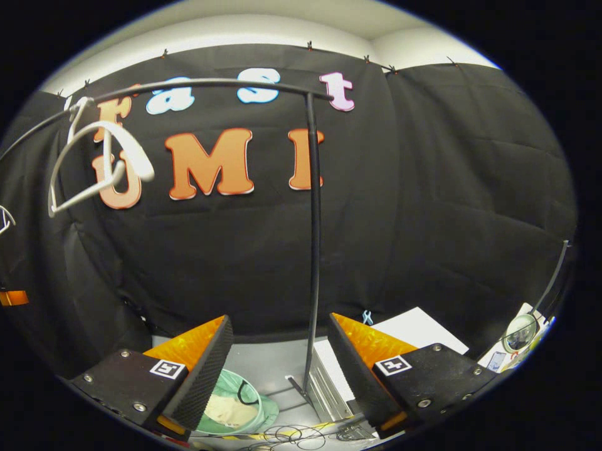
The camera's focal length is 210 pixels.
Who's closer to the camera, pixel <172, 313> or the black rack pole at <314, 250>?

The black rack pole at <314, 250>

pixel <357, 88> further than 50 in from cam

No

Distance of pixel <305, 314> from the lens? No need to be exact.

1.06 m

